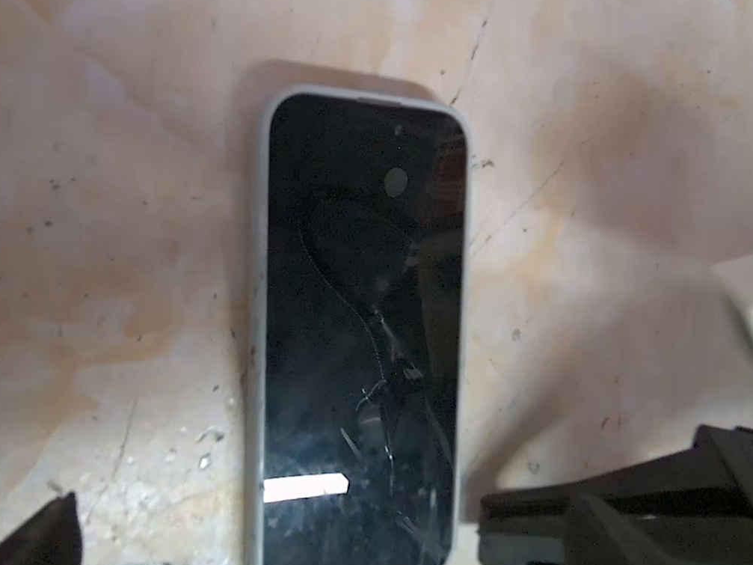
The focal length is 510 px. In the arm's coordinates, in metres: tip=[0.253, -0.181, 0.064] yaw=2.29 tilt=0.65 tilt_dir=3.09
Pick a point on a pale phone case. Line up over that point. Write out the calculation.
Pale phone case: pixel (255, 343)
Where the gripper would land: (222, 426)
Offset right in the picture ≈ 0.006 m
Offset up in the picture ≈ 0.024 m
Picture right, in the arm's axes = (cos(yaw), sin(yaw)) = (cos(2.29), sin(2.29)) = (-0.659, 0.752)
Picture up, in the arm's axes = (-sin(yaw), cos(yaw)) = (-0.752, -0.659)
Move = offset right × picture right + offset up × picture up = 0.006 × (-0.659, 0.752) + 0.024 × (-0.752, -0.659) = (-0.022, -0.011) m
Target = tip + move = (0.253, -0.181) + (-0.022, -0.011) = (0.231, -0.192) m
Distance to move = √((-0.022)² + (-0.011)²) = 0.025 m
Lined up before the move (within 0.02 m)? 0.025 ≥ 0.02, so no
